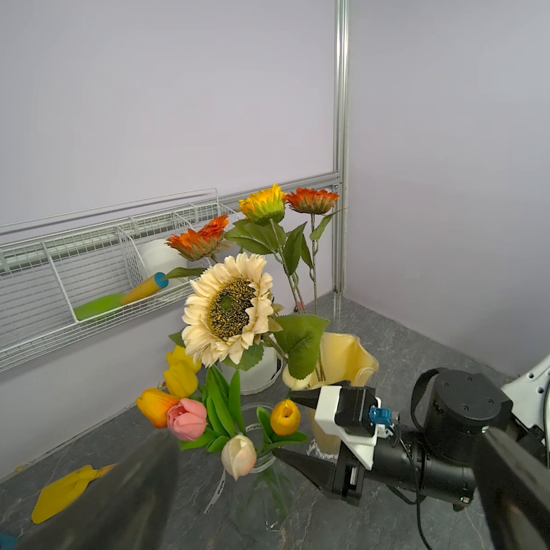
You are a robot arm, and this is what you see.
<question>How far does the pink tulip at (187, 415) sit to either side of the jaws? (in millimetres) Use a full sentence.</question>
<answer>Measured sideways from the fingers, the position of the pink tulip at (187, 415) is 137 millimetres to the left.</answer>
<question>Moving forward 80 millimetres along where it's aimed, does the hand stay short of the pink tulip at (187, 415)?</question>
<answer>yes</answer>
